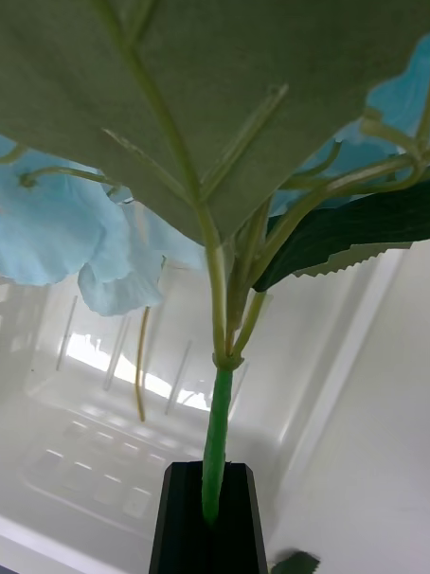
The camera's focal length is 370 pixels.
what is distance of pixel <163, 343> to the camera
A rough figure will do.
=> 0.32 m
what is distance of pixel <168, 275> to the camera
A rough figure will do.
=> 0.31 m
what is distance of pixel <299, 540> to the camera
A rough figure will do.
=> 0.34 m
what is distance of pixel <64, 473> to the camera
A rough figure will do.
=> 0.28 m
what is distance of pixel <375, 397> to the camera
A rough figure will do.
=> 0.31 m
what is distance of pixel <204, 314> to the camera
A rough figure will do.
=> 0.31 m
